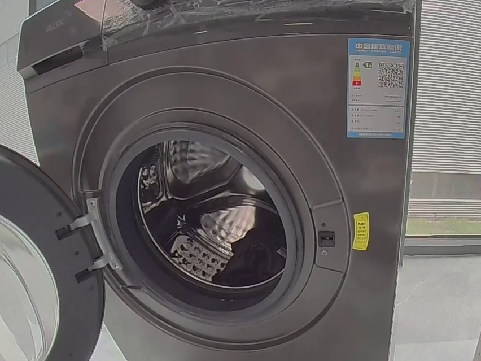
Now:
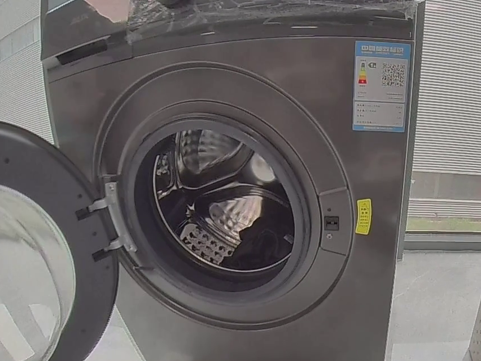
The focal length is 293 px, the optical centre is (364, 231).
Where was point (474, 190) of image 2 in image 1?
[475, 192]
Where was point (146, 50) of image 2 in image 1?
[125, 55]
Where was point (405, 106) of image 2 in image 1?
[404, 109]
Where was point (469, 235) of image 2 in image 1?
[471, 239]
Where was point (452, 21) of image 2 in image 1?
[448, 20]
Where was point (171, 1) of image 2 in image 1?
[146, 1]
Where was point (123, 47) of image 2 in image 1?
[99, 53]
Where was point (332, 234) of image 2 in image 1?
[328, 251]
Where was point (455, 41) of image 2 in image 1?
[452, 40]
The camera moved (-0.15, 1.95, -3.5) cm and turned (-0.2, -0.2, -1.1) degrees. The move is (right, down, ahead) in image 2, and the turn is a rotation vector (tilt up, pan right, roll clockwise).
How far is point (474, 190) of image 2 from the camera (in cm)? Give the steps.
Match in image 1: (475, 192)
Lens distortion: small
Without the rotation = (475, 192) rotated by (0.2, 0.2, 1.1) degrees = (477, 193)
Parallax in x = 477 - 474 = 3 px, too small to triangulate
Depth by eye ≈ 124.6 cm
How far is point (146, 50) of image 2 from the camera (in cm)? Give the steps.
Match in image 1: (125, 55)
Lens distortion: too large to triangulate
Depth by eye ≈ 29.5 cm
